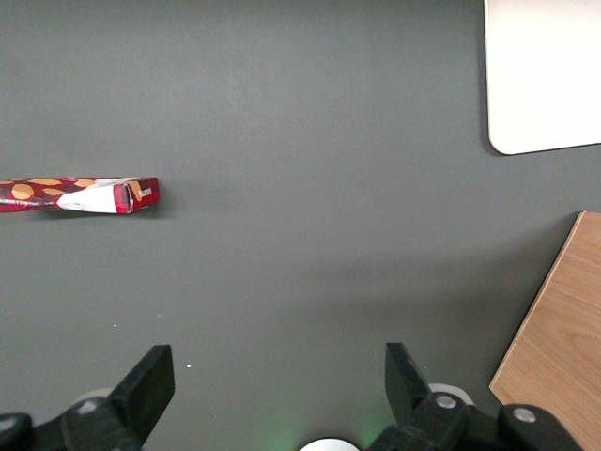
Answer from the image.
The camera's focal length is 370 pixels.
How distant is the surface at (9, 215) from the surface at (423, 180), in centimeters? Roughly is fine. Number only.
69
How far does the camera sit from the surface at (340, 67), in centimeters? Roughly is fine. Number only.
56
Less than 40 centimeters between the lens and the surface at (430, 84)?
Nope.
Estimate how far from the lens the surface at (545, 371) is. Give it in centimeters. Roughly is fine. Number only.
54
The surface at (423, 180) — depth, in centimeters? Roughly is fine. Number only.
59
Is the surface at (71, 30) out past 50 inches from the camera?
Nope.
